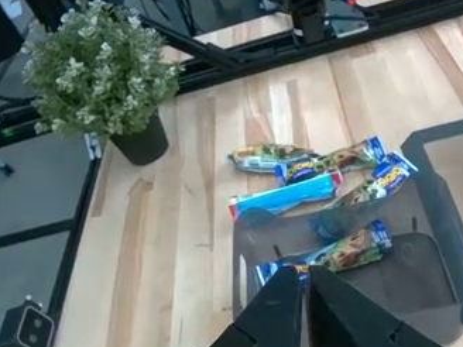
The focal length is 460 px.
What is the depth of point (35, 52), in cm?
53.9
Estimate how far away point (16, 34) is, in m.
3.137
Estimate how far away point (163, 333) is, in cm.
47.5
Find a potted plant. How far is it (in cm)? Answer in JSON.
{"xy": [102, 79], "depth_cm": 52.2}
